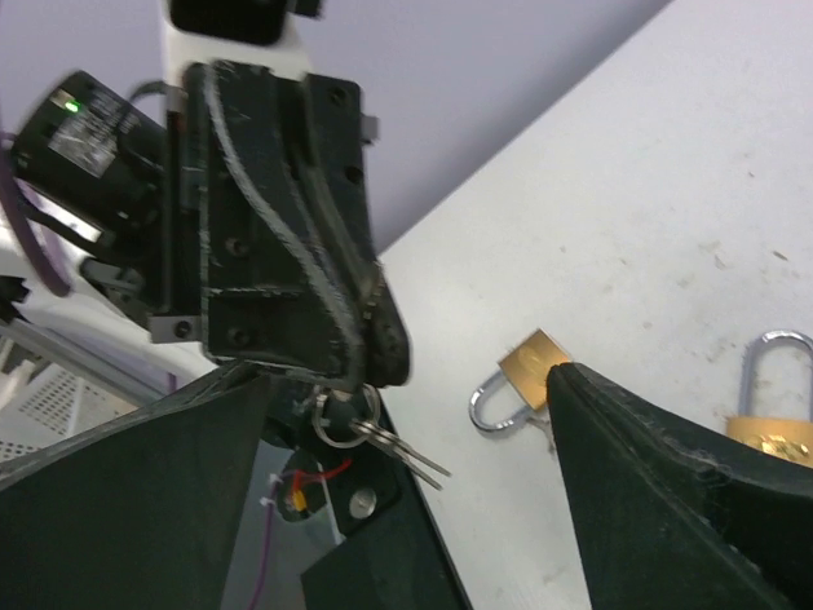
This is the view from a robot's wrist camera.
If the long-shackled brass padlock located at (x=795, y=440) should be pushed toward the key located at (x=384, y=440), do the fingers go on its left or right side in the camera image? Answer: right
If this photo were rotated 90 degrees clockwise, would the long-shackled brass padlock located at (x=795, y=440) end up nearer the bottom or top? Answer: bottom
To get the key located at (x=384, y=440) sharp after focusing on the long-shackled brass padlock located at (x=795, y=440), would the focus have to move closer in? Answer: no
